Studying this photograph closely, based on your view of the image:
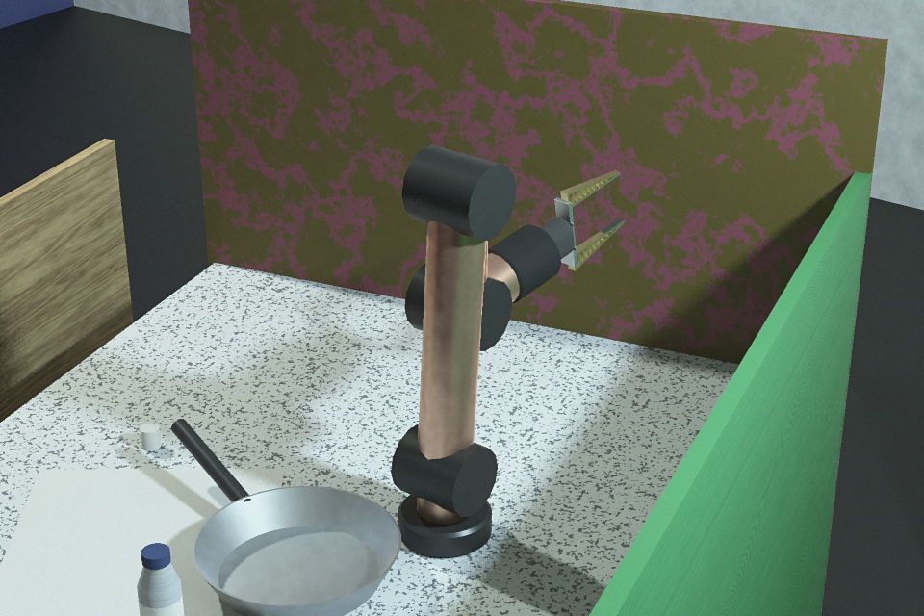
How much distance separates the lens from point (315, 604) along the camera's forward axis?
1.81m

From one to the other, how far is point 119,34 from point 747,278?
13.498ft

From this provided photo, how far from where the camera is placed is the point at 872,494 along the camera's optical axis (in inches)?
129.16

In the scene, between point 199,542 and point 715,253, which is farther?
point 715,253

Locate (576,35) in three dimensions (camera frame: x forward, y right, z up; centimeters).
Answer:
(227.5, 15.6, 37.3)

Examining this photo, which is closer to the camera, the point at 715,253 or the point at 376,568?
the point at 376,568

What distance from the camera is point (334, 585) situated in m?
1.91

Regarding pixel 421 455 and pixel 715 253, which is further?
pixel 715 253

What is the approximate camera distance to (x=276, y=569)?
1936 mm

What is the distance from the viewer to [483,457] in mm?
1941

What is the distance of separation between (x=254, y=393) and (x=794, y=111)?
32.59 inches

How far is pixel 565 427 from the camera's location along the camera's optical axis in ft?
7.31

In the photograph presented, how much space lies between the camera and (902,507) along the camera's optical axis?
127.47 inches

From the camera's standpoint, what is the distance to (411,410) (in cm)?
227.1

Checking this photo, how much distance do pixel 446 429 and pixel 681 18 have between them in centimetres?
67.5

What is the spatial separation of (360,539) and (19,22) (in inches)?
180.48

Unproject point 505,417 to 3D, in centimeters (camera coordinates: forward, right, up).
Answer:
(225.4, 5.9, -14.8)

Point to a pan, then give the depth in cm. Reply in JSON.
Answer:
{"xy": [291, 545], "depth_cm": 197.9}
